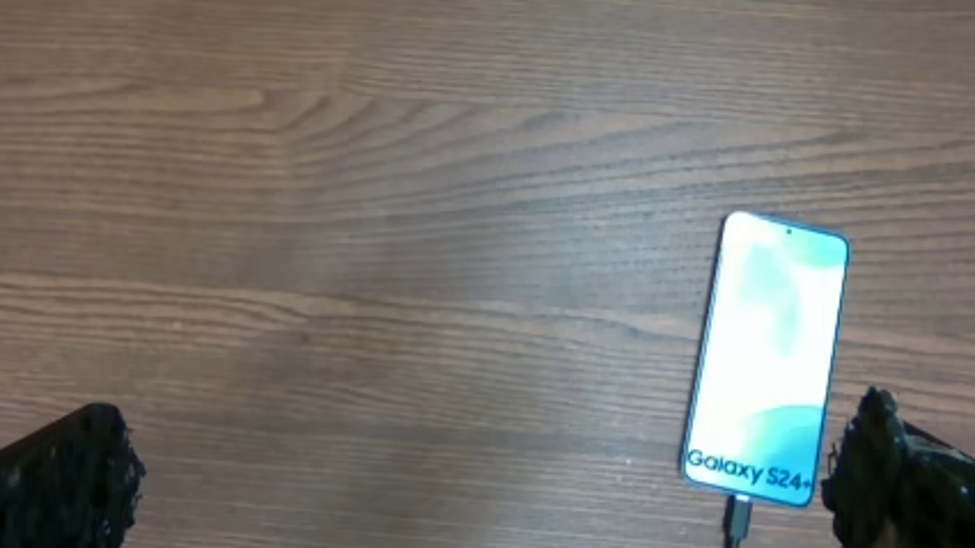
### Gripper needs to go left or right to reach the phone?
right

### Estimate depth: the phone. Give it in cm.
about 42.8 centimetres

